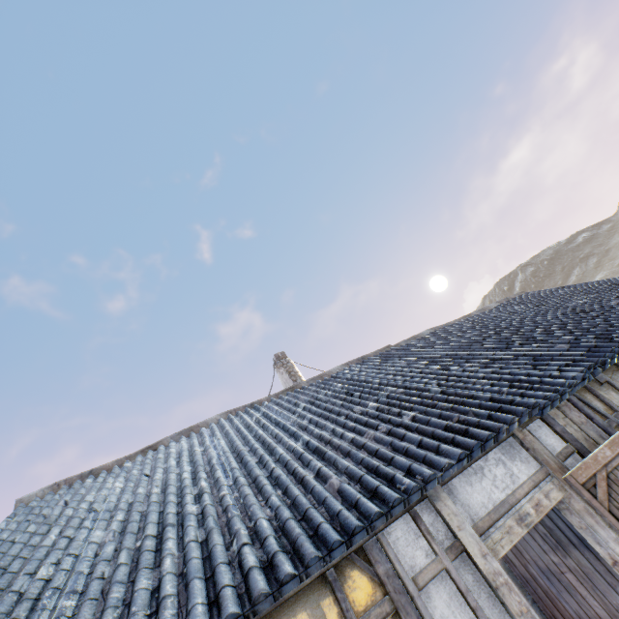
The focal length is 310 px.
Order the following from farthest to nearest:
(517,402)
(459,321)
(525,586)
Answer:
(459,321), (525,586), (517,402)

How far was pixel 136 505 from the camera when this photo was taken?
11.8 feet

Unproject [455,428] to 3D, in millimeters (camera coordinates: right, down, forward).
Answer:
(1475, 1211, 3137)

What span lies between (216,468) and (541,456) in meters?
3.77

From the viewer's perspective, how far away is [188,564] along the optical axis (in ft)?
7.75

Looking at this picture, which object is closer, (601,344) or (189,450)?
(601,344)

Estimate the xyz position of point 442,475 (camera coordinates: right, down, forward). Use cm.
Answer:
(111, 139, 259)

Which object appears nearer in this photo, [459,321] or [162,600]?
[162,600]

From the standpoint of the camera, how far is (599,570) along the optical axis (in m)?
3.79

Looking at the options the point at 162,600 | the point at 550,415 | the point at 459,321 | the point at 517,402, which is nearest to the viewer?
the point at 162,600

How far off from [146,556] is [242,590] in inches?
44.1

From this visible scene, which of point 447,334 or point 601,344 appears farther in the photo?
point 447,334

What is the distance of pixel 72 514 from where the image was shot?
4.06 metres

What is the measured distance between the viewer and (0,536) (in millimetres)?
3918

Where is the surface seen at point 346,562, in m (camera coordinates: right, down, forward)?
(0.31, 2.11, 2.58)

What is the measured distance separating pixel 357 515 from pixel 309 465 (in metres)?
1.02

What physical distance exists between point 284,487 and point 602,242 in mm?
105407

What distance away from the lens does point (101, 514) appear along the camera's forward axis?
3.72 meters

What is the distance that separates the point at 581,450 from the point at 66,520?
20.4ft

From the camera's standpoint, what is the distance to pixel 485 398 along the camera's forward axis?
3.61 m

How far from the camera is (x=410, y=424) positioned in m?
3.50

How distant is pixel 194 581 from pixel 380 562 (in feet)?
4.82

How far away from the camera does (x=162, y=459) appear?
16.4 ft
